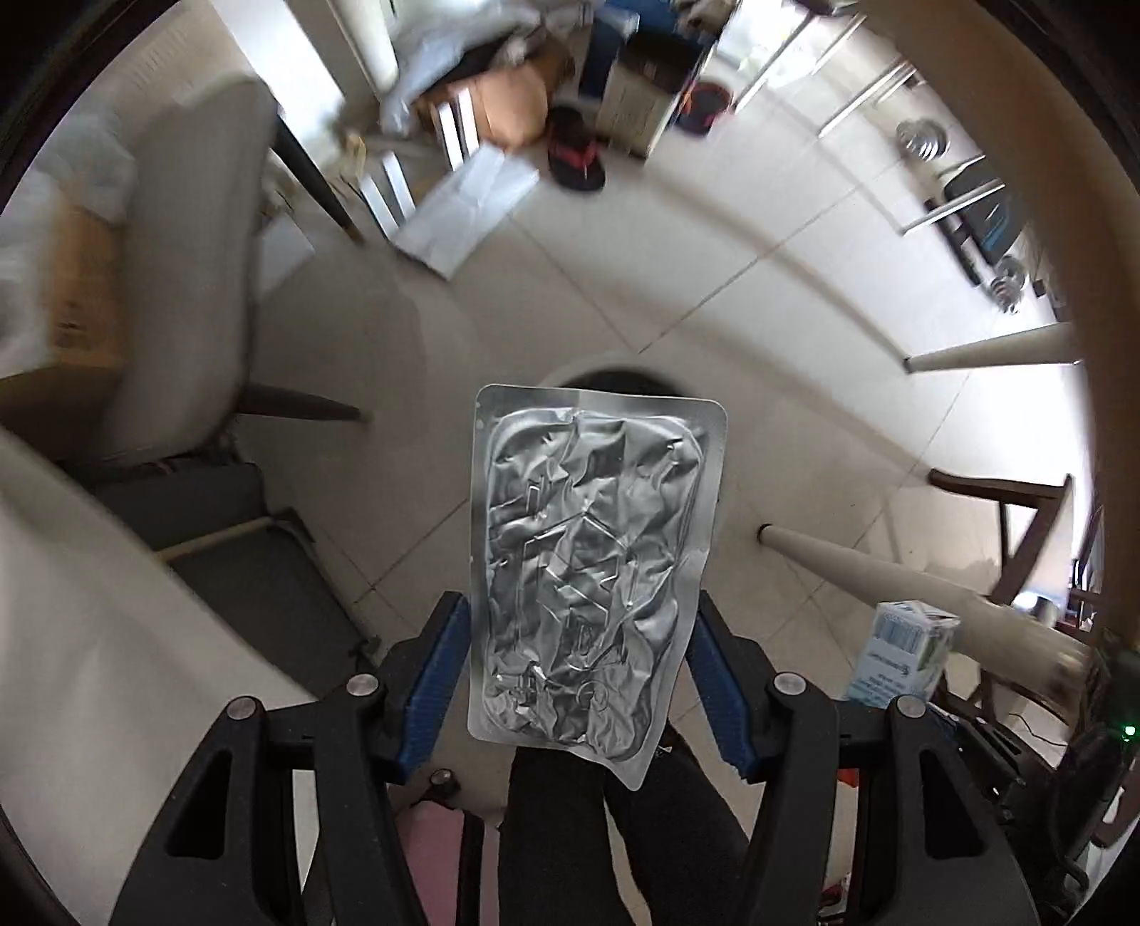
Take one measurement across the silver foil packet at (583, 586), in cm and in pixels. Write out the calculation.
Real span: about 6.0 cm
Edges: (472, 578), (698, 596)
Span in the image = sqrt((698 - 472)^2 + (596 - 578)^2) = 227 px
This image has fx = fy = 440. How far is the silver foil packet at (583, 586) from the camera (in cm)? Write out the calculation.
Distance = focal length * real span / span in the image = 440 * 6.0 / 227 = 11.6 cm
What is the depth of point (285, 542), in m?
0.560
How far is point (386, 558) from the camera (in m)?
0.637
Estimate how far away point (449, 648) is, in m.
0.094
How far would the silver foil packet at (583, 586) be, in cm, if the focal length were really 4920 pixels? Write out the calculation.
Distance = focal length * real span / span in the image = 4920 * 6.0 / 227 = 130.0 cm
